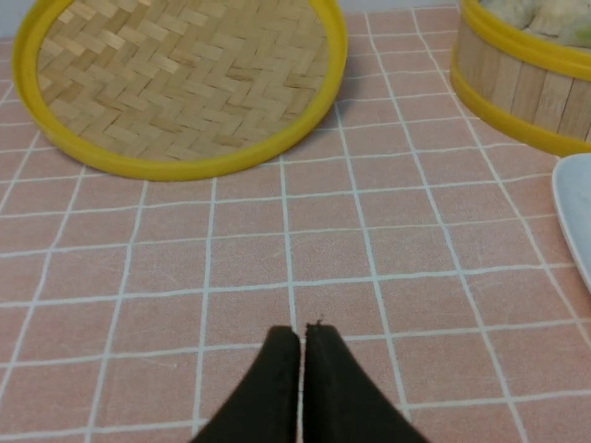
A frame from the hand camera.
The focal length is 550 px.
Given the point at (x=356, y=304) and the point at (x=534, y=146), return the one farther from the camera.
point at (x=534, y=146)
In this picture, how far from the camera is the point at (x=505, y=223) in inches? A rough figure will do. Just the number.
13
Can you tell if the point at (x=416, y=333) is more than 5 inches away from the camera?
Yep
